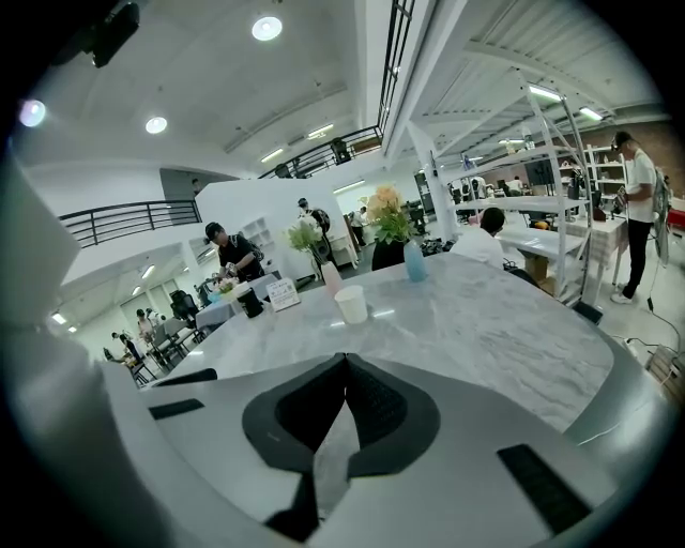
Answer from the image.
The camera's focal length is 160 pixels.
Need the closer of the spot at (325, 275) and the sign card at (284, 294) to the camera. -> The spot at (325, 275)
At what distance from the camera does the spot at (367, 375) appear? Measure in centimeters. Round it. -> ~8 cm
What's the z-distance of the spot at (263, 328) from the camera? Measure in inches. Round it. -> ~21 in
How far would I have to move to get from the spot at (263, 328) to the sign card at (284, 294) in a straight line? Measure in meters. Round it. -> ~0.16 m
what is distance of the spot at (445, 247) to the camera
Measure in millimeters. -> ~2268 mm
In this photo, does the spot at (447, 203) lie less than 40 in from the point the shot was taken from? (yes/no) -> No
